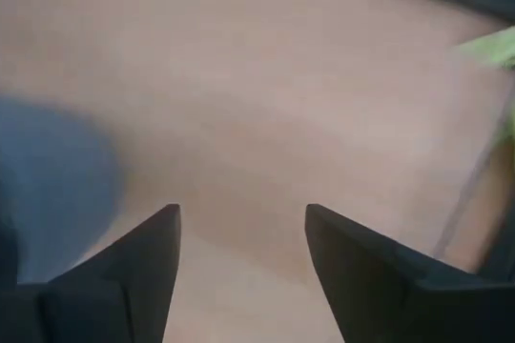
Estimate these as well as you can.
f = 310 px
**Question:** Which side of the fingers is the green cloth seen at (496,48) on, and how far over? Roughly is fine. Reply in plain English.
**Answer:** Taken left-right from the claw, the green cloth seen at (496,48) is located 13 centimetres to the right.

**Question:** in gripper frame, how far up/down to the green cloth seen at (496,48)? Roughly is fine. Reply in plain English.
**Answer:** For the arm to point straight at the green cloth seen at (496,48), its up/down shift in gripper coordinates is 6 centimetres up.

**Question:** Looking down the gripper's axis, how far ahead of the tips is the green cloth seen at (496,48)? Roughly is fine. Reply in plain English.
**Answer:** In the pointing direction, the distance still to close between the jaws and the green cloth seen at (496,48) is 7 centimetres.

